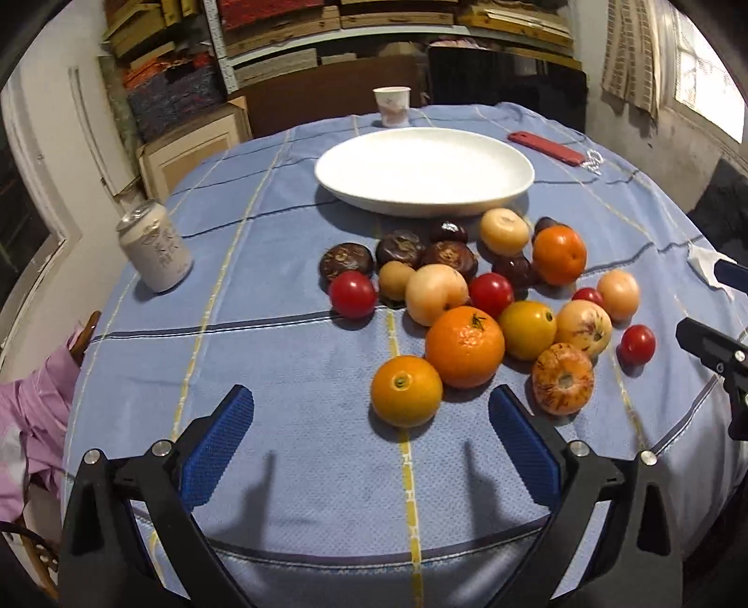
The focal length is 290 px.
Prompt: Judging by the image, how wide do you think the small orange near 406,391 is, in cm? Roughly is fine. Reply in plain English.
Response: Probably around 4 cm.

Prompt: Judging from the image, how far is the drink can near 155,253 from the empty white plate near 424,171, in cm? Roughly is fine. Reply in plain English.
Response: Around 32 cm.

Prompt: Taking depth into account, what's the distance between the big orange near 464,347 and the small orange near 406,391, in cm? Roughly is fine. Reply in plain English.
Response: They're about 4 cm apart.

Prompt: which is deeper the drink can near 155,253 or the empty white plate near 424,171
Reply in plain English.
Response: The farther one is the empty white plate.

